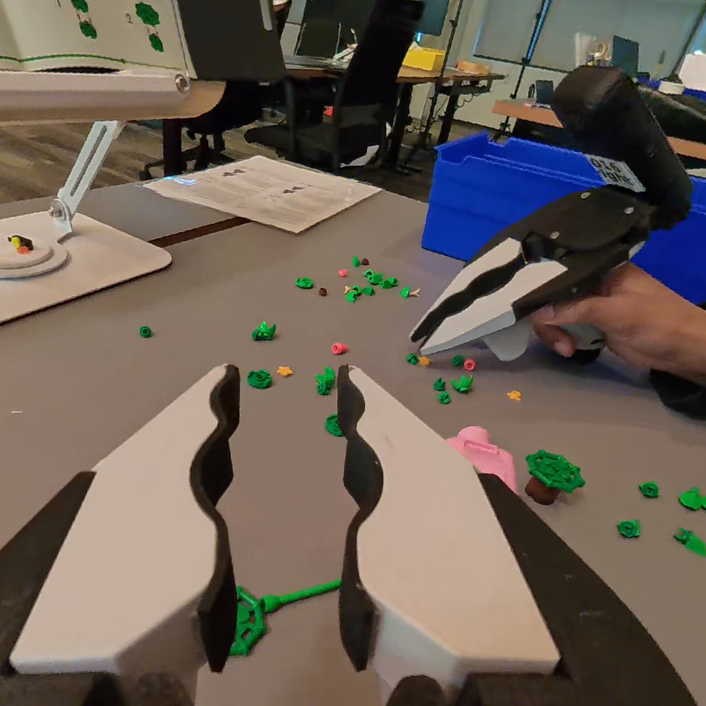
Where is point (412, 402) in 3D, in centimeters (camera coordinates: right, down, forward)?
(3.8, 3.5, 33.6)

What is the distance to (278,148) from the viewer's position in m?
2.366

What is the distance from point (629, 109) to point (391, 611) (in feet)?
1.086

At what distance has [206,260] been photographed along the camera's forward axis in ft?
1.546

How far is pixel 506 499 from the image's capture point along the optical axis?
9.0 cm

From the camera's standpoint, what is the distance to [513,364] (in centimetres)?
40.8

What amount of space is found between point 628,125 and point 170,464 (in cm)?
32.9

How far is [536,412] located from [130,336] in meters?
0.284

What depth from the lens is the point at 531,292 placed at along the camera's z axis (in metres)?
0.342

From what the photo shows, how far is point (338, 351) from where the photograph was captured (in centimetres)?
36.8

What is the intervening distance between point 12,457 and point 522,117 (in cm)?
177.7

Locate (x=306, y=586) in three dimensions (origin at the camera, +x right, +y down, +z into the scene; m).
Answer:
(-0.020, 0.100, 0.201)

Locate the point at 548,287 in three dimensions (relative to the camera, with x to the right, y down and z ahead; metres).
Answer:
(0.120, -0.038, 0.340)

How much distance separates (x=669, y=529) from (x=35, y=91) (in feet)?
1.375

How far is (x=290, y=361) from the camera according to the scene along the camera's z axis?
35.1 centimetres

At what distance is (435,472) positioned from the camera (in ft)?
0.312

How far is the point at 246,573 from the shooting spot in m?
0.199
